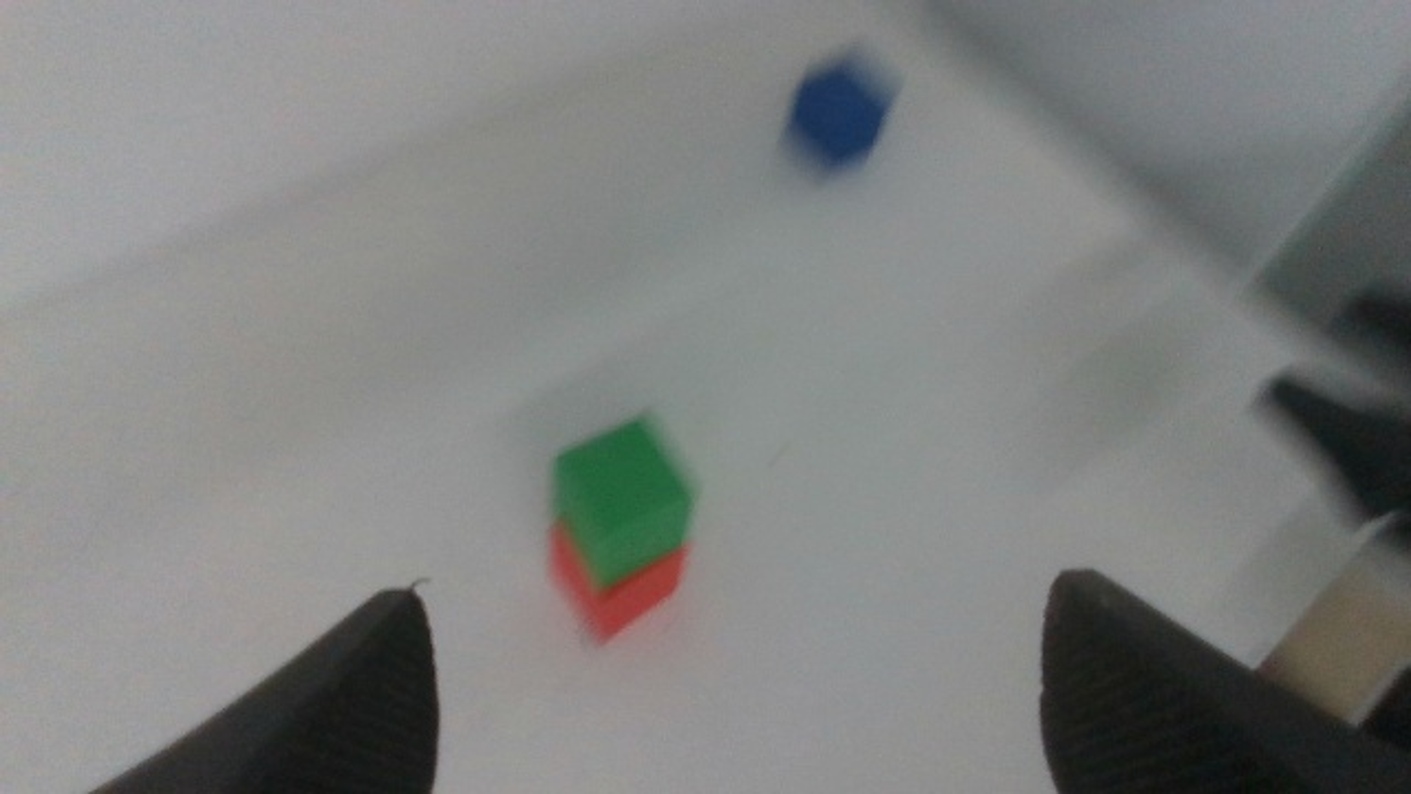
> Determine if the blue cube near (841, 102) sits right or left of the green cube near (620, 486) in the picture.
right
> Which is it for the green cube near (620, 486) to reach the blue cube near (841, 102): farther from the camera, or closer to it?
farther
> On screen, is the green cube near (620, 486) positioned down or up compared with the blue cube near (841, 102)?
down
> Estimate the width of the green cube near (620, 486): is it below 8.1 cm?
yes
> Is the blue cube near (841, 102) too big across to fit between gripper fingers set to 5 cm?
yes
